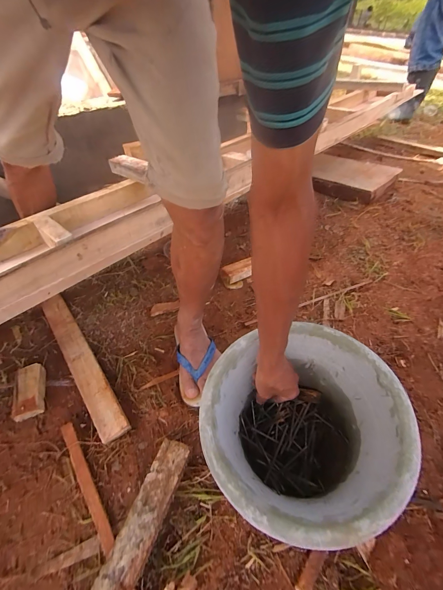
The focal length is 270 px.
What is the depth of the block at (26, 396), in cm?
64.4
